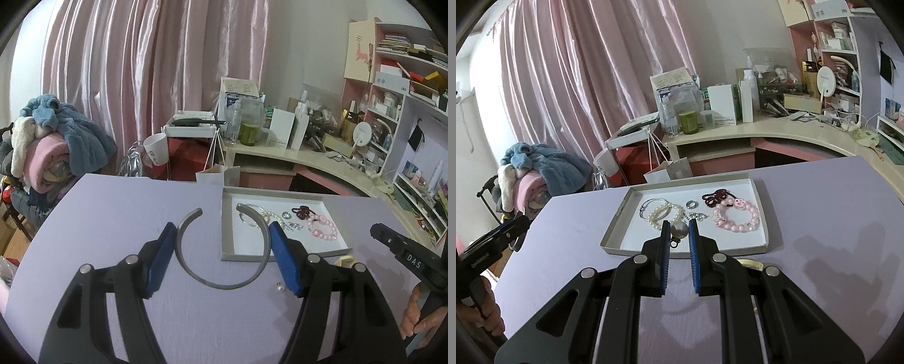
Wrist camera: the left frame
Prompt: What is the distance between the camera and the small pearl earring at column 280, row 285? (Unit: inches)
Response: 9.7 in.

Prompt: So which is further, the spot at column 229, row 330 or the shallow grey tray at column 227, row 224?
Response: The shallow grey tray at column 227, row 224.

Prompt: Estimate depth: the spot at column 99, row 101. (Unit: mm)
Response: 803 mm.

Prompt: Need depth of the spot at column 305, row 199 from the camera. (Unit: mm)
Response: 444 mm.

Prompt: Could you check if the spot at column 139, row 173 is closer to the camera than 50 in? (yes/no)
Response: Yes.

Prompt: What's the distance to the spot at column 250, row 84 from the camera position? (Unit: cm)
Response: 78.7 cm.

